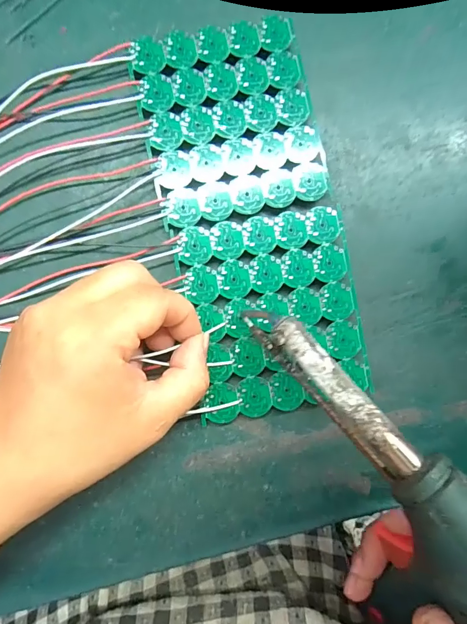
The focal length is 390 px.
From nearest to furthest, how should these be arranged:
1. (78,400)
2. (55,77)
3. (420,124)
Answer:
(78,400), (55,77), (420,124)

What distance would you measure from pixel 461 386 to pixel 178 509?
0.180 metres

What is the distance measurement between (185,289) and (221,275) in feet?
0.067

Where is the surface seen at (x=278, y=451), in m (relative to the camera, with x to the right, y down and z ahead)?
(0.025, 0.079, 0.219)

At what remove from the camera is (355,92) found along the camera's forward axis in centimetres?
22.9

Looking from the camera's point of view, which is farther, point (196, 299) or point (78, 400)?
point (196, 299)

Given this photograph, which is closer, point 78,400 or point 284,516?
point 78,400

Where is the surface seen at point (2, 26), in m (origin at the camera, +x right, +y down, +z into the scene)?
(-0.127, -0.157, 0.213)

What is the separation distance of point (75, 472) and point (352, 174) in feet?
0.693

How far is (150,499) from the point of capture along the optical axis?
0.213 meters

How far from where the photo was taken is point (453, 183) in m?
0.235

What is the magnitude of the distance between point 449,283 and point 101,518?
24.2 cm

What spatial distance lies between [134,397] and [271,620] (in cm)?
15.6

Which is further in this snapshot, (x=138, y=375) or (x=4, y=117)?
(x=4, y=117)

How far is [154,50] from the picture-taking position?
21.3 centimetres

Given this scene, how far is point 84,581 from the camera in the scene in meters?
0.210

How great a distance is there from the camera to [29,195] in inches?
8.34

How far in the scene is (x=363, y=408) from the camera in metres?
0.162

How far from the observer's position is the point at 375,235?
0.230 m

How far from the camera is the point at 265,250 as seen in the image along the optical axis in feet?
0.703

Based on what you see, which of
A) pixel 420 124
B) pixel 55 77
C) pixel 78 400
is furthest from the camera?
pixel 420 124

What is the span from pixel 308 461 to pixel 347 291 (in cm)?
9.9

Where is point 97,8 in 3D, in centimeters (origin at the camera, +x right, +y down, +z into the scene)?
(-7.7, -17.2, 21.9)
